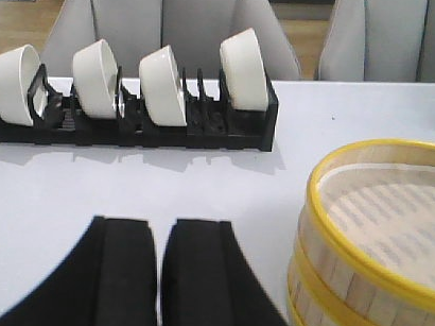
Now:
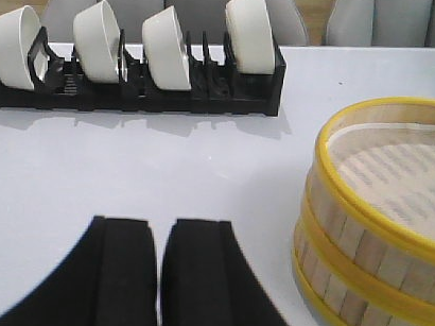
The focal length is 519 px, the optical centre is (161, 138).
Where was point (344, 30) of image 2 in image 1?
[336, 64]
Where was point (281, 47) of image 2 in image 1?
[274, 82]
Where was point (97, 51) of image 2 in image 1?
[95, 89]
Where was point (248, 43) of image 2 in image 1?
[242, 81]
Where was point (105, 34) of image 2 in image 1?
[103, 72]
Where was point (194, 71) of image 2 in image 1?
[190, 107]
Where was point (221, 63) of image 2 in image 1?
[216, 98]
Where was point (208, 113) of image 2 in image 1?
[203, 148]
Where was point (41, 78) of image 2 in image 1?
[40, 114]
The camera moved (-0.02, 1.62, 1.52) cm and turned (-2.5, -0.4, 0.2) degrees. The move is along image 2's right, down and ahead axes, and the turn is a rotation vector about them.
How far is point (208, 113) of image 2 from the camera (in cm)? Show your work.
In image 1: (203, 148)
Lens distortion: small
With the camera's turn undone = (203, 148) rotated by (2.5, 0.4, -0.2) degrees = (207, 125)
Shift in y = 125 - 113 = 12 px
Pixels from centre = 125 - 138 = -13 px
Depth = (focal length · move down - pixels from centre · move ahead) / shift = (519 · 1.62 - (-13) · 1.52) / 12 = (840.78 - (-19.76)) / 12 = 860.54 / 12 = 71.7 cm
